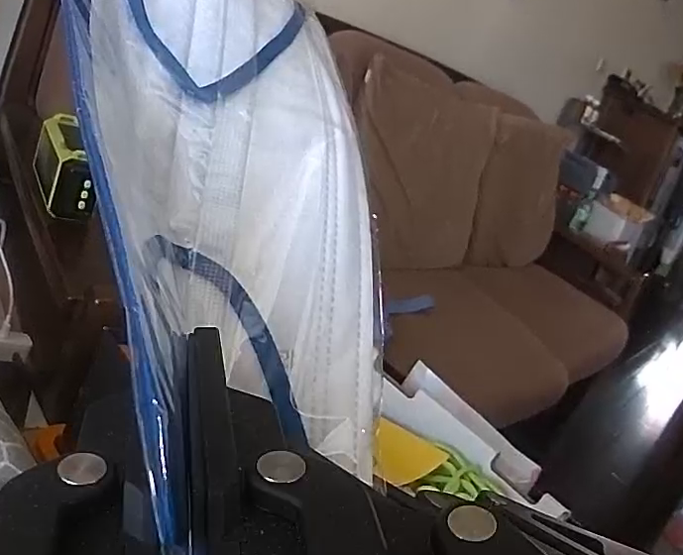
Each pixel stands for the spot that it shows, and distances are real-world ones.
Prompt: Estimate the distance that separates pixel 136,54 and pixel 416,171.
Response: Measured in 3D, the distance from pixel 136,54 to pixel 416,171 is 1.43 meters.

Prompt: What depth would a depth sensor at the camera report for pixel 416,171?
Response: In camera coordinates, pixel 416,171 has a depth of 1.53 meters.

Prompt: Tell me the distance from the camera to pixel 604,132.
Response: Relative to the camera, pixel 604,132 sits at a depth of 2.65 meters.

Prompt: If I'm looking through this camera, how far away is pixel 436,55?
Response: The distance from the camera to pixel 436,55 is 1.88 meters.

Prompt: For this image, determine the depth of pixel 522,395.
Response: Pixel 522,395 has a depth from the camera of 1.34 meters.

